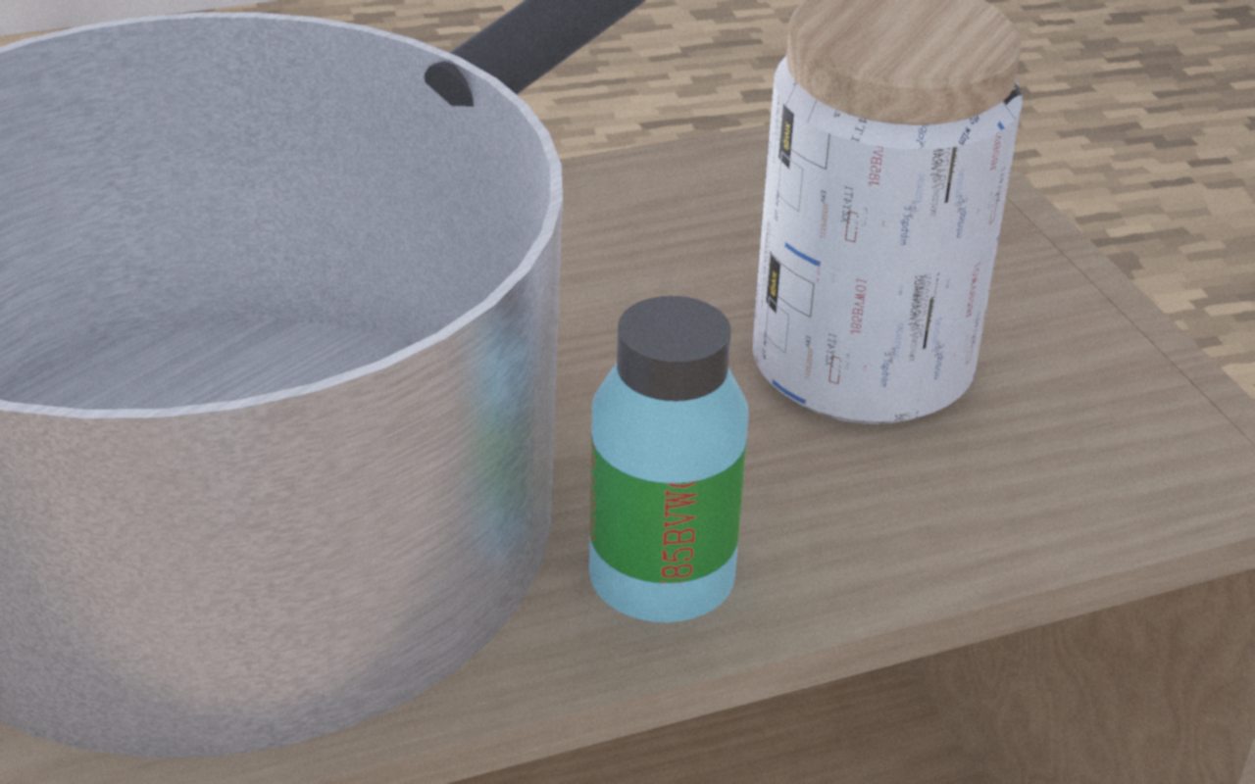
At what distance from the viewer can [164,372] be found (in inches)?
24.06

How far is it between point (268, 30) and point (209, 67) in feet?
0.075

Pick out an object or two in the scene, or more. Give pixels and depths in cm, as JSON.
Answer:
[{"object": "jar", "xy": [884, 203], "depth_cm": 54.8}]

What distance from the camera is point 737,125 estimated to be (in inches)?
126.83

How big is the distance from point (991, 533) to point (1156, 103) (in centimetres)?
293.3

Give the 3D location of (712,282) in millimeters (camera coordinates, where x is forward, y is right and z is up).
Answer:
(668, 30, 39)

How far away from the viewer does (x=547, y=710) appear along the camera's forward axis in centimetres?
50.4

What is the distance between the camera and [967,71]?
1.748 feet

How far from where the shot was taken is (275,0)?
355.5 centimetres

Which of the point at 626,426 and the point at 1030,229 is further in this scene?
the point at 1030,229

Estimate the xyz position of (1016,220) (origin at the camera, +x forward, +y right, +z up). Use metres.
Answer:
(0.706, 0.146, 0.064)

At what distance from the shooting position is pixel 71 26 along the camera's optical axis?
344.9cm

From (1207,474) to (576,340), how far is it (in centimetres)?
21.0

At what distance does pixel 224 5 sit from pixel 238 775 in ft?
10.566

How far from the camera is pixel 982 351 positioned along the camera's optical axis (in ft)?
2.097

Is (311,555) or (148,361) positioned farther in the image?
(148,361)

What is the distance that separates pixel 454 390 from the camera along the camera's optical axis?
17.90 inches

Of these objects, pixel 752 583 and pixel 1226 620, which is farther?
pixel 1226 620
